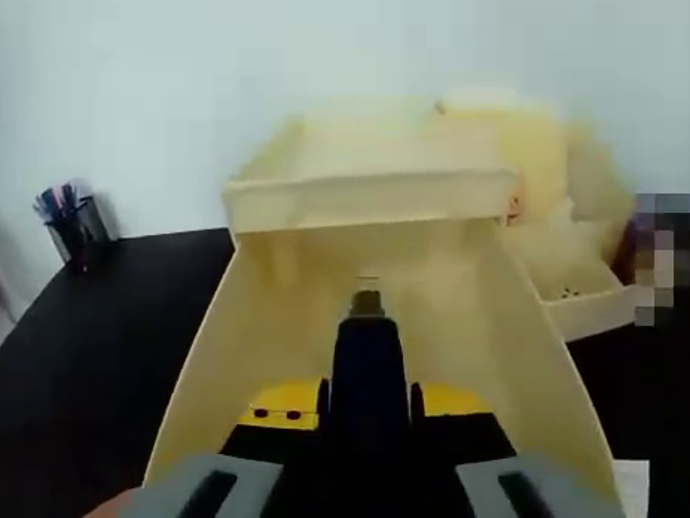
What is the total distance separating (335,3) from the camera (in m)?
0.255

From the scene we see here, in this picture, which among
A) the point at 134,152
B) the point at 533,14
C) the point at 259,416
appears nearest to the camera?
the point at 259,416

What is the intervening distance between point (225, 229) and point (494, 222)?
1.201ft

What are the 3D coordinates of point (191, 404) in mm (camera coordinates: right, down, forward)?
(-54, 51, 92)

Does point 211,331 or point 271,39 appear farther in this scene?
point 271,39

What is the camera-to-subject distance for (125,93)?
30.6 cm

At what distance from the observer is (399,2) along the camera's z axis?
0.822 feet

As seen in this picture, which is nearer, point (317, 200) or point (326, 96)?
point (317, 200)

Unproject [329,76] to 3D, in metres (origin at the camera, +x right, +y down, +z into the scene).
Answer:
(-0.020, -0.199, 0.306)

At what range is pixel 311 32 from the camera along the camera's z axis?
275mm

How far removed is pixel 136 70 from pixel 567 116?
573mm

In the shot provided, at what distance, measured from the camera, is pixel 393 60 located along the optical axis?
0.291 meters

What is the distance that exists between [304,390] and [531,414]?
88 mm

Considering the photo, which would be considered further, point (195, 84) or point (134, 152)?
point (134, 152)

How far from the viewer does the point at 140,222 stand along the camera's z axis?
16.57 inches

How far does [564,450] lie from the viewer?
0.227 feet

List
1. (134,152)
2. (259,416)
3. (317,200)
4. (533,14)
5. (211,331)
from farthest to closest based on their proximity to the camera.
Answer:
(134,152), (533,14), (317,200), (211,331), (259,416)

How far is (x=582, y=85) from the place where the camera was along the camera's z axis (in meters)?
0.279

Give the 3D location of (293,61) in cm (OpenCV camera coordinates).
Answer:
(-6.0, -21.5, 29.6)

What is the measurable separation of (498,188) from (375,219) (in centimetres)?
6.0

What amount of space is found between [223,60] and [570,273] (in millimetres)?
432

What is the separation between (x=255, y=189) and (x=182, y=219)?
0.343m

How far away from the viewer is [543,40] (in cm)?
25.4
